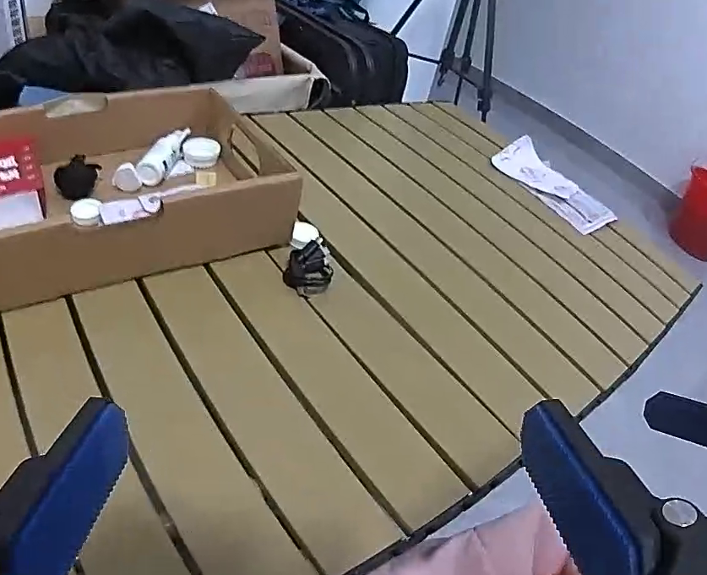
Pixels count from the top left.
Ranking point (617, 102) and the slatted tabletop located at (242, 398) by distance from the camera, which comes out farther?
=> point (617, 102)
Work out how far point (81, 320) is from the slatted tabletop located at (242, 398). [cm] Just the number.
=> 13.2
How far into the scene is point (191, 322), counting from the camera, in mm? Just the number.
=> 367
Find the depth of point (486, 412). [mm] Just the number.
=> 371
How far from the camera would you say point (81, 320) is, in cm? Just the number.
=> 33.8
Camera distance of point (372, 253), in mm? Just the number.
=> 483
